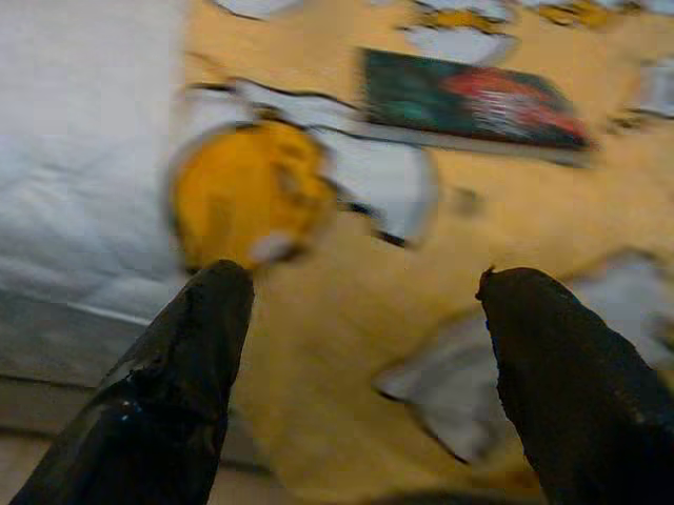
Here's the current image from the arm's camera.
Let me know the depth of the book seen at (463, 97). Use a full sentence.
From the lens, the book seen at (463, 97) is about 38.0 centimeters away.
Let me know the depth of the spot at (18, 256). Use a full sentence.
From the lens, the spot at (18, 256) is about 35.4 centimeters away.
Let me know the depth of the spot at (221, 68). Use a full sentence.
From the lens, the spot at (221, 68) is about 35.9 centimeters away.
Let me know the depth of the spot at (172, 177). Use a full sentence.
From the lens, the spot at (172, 177) is about 33.5 centimeters away.
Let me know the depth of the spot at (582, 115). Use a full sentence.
From the lens, the spot at (582, 115) is about 38.6 centimeters away.
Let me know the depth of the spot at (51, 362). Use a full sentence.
From the lens, the spot at (51, 362) is about 47.6 centimeters away.
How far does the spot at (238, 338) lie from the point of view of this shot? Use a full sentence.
The spot at (238, 338) lies at roughly 8.9 centimeters from the camera.
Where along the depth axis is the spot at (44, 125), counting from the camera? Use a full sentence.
From the viewpoint of this photo, the spot at (44, 125) is 37.7 centimeters away.
